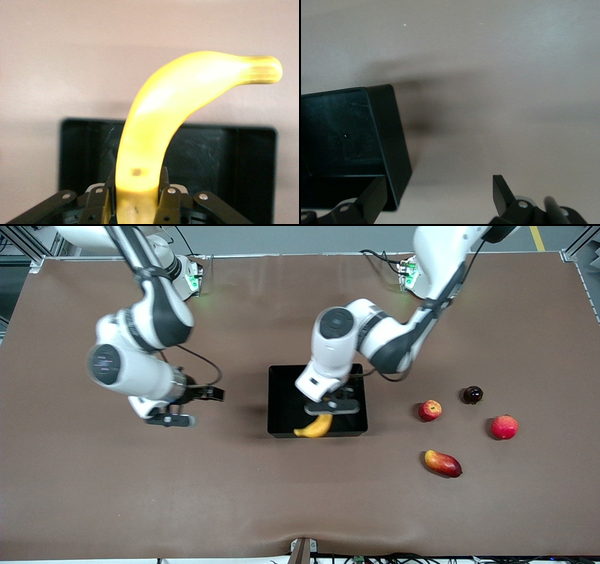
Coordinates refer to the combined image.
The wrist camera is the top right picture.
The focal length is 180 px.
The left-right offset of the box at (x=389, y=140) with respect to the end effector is 99 millimetres left.
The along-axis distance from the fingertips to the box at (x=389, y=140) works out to 162 millimetres.
